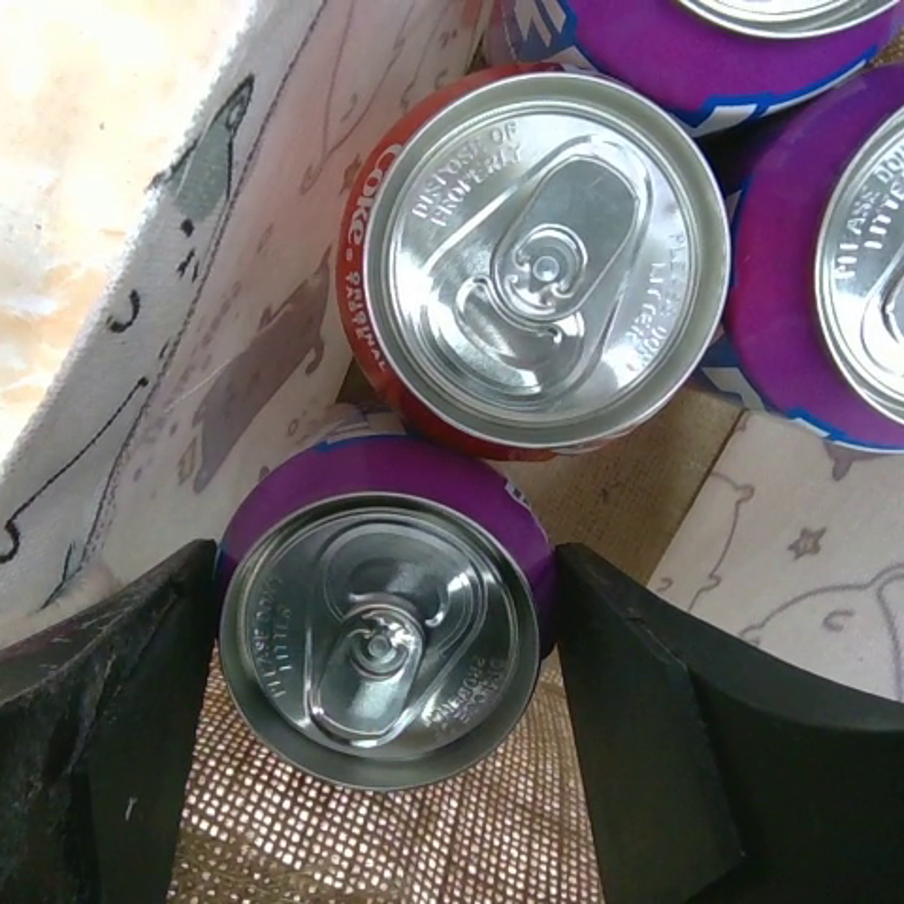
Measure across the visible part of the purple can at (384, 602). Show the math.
Physical size ≈ 5.6 cm
Opposite edges: (298, 764), (462, 457)
Size in the image = √((462 - 298)² + (764 - 457)²) = 348 px
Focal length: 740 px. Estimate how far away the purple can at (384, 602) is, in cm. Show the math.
Distance = focal length · physical size / size in the image = 740 · 5.6 / 348 = 11.9 cm
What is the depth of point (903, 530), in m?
0.15
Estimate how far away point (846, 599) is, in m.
0.16
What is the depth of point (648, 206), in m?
0.10
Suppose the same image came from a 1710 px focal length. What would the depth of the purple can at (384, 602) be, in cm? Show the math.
Distance = focal length · physical size / size in the image = 1710 · 5.6 / 348 = 27.5 cm
